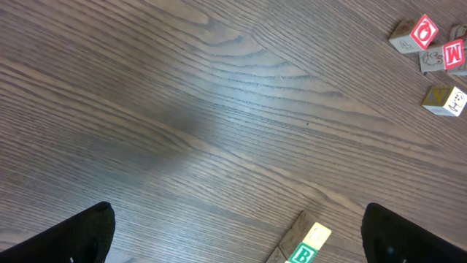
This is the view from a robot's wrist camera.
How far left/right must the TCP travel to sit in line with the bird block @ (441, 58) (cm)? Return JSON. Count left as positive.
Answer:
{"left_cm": -25.5}
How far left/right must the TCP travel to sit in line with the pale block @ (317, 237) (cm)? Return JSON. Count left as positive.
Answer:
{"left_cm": -10.3}
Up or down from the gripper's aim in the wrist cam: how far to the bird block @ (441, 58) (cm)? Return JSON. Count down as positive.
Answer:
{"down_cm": -2.7}
